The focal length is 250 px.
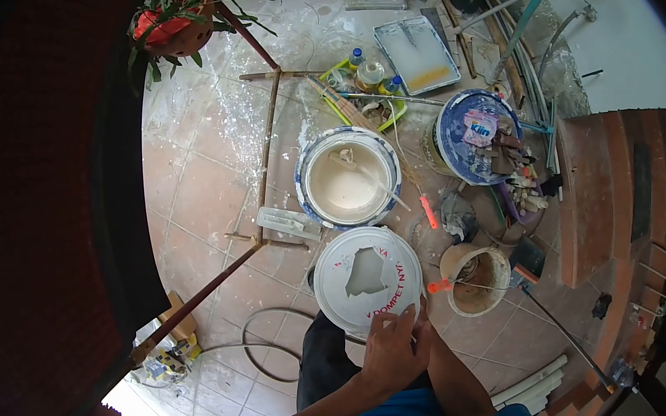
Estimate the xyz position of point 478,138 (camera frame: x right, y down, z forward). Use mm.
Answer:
(428, -212, 637)

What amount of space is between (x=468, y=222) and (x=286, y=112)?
35.15 inches

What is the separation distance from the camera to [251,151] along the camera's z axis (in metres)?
1.078

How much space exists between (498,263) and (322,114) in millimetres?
990

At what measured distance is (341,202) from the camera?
0.708 meters

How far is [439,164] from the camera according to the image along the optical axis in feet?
2.837

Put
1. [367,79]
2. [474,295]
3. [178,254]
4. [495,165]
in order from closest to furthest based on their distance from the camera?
[495,165]
[367,79]
[474,295]
[178,254]

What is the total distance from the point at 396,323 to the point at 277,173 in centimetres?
92.3

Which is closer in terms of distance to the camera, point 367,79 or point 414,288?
point 414,288

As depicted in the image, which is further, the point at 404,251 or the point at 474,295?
the point at 474,295

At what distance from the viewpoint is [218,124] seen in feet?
3.500

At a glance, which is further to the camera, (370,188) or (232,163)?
(232,163)

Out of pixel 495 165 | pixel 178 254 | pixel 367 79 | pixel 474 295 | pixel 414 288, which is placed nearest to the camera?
pixel 414 288

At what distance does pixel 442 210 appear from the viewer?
1023 millimetres

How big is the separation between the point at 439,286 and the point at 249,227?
32.39 inches

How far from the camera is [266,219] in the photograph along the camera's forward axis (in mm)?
1017

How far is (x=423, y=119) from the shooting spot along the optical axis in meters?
1.000

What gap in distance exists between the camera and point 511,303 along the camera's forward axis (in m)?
1.108

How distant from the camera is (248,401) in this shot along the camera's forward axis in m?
1.381

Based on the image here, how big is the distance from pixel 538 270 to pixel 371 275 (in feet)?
3.930

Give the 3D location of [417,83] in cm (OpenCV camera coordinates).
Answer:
(34.9, -52.2, 91.4)

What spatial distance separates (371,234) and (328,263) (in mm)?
86

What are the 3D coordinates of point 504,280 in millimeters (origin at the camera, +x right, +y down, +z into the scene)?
(720, 288, 845)
